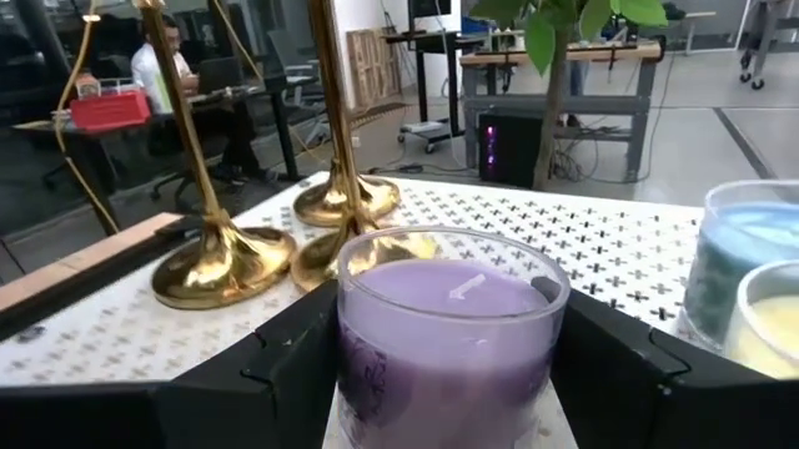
how far sideways is the blue candle jar @ (750, 225) from the tool tip
(in millimeters) Roughly is fine. -> Best guess: 91 mm to the right.
Is the yellow candle positioned to the left or right of the gripper in this frame? -> Right, that's it.
I'd like to know the vertical offset, gripper frame, from my fingers' line to the blue candle jar @ (750, 225). (in millimeters) Roughly is fine. -> You need 14 mm up.
The blue candle jar @ (750, 225): how far in front of the fingers, along the direction the hand points in millimeters? Roughly is fine. -> Around 15 mm forward.
